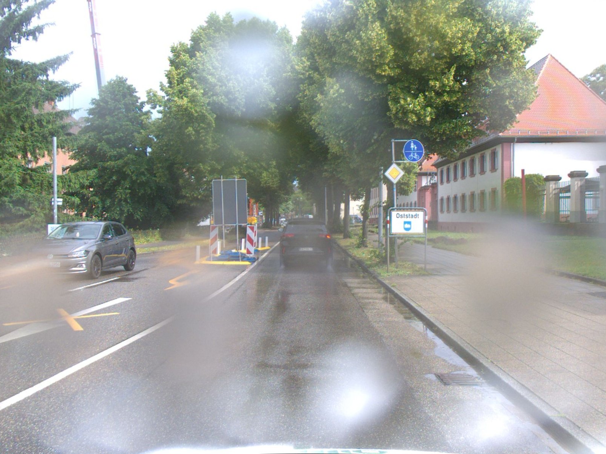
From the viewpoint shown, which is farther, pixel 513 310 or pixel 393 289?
pixel 393 289

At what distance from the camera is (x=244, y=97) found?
43841 mm

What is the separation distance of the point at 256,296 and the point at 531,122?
3252cm

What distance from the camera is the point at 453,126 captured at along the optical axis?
55.7 ft

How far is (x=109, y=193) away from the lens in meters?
49.2

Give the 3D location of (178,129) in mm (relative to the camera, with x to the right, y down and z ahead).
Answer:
(-7655, -5699, 37685)

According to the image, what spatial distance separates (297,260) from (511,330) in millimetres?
11835

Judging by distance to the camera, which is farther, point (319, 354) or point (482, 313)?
point (482, 313)

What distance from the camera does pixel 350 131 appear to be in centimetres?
1912

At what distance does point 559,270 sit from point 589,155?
117 ft

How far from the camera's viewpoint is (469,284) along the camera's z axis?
13.6m

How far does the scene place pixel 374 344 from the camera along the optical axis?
25.5 ft

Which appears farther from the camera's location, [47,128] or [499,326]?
[47,128]

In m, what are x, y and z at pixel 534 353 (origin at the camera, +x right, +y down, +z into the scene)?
(2.60, 1.35, 6.84)

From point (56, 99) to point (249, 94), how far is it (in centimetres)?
1376

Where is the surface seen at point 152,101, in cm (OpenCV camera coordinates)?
(-910, -727, 3709)

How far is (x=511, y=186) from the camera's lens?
4397 centimetres

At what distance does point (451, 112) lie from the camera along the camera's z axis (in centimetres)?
1793

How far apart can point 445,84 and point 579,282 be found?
6.18 m

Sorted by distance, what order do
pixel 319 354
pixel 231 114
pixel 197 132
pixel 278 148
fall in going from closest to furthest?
pixel 319 354, pixel 197 132, pixel 231 114, pixel 278 148

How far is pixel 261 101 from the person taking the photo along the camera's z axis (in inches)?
1542

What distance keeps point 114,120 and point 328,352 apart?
45785mm

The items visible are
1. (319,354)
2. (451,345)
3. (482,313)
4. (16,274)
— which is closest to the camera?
(319,354)
